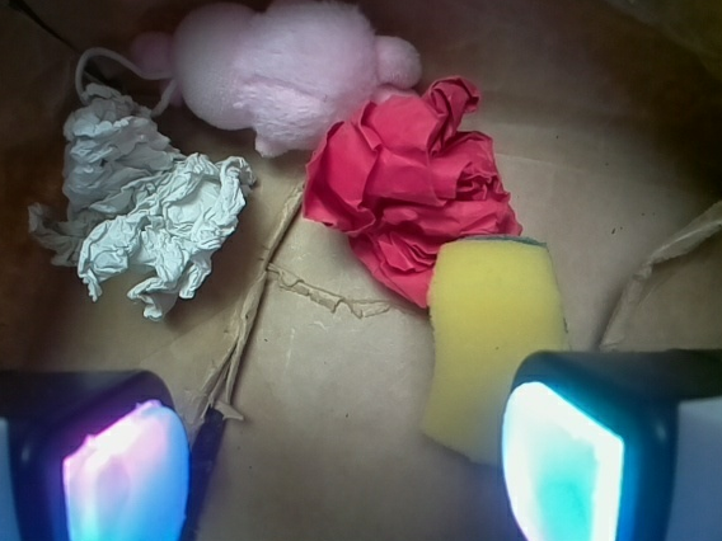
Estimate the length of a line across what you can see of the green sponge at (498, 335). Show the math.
Physical size ~ 5.5 cm
Opposite edges: (493, 464), (502, 239)
Apparent size = sqrt((502 - 493)**2 + (464 - 239)**2) = 225 px
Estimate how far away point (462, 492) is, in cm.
12.1
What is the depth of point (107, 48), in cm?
13.7
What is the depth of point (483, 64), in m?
0.139
